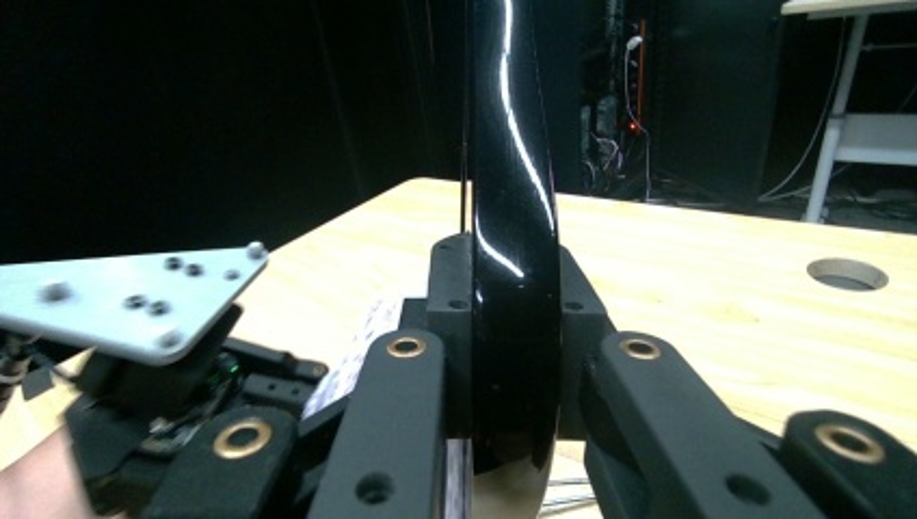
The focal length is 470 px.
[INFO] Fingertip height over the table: 17.1 cm.
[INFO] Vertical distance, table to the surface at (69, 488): 10.7 cm.
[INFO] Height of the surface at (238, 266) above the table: 16.3 cm.
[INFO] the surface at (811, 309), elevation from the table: 0.0 cm.
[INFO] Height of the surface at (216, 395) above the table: 11.5 cm.
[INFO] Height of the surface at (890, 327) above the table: 0.0 cm.
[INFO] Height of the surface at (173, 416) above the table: 12.2 cm.
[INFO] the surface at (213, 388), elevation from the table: 11.7 cm.
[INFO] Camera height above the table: 23.2 cm.
